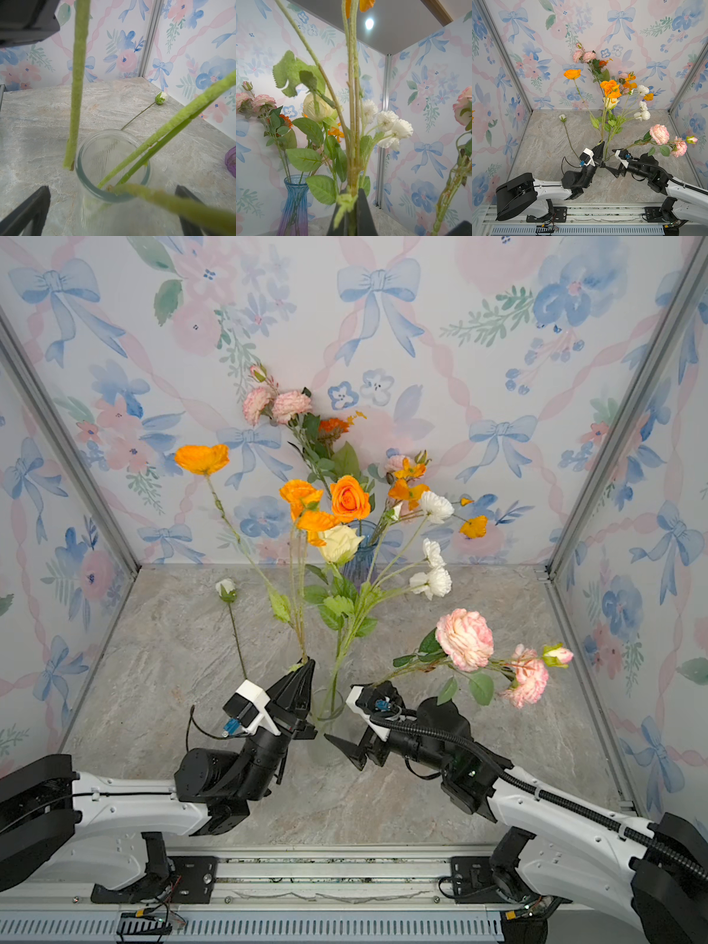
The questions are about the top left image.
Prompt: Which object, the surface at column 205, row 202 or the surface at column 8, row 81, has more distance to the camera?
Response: I'd go with the surface at column 8, row 81.

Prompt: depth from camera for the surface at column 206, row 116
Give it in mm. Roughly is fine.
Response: I'd say 583 mm.

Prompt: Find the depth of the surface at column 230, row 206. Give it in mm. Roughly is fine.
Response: 309 mm or so.

